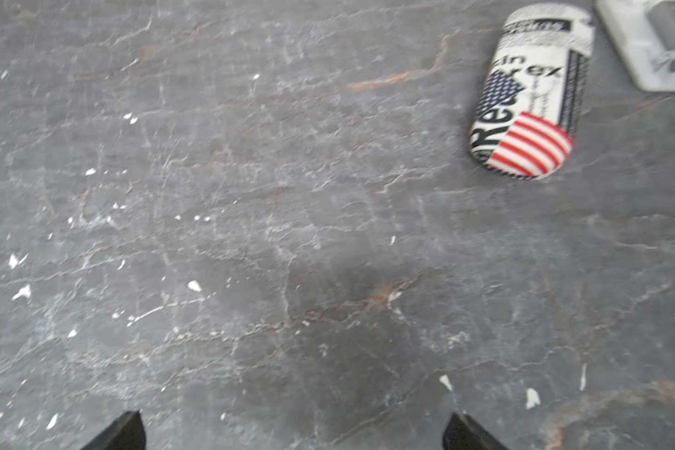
What is the fingertip distance to the printed can at x=531, y=89?
Answer: Roughly 255mm.
In this image, how far are the gripper's fingertips from the white bracket at x=666, y=37?
Answer: Roughly 394mm.
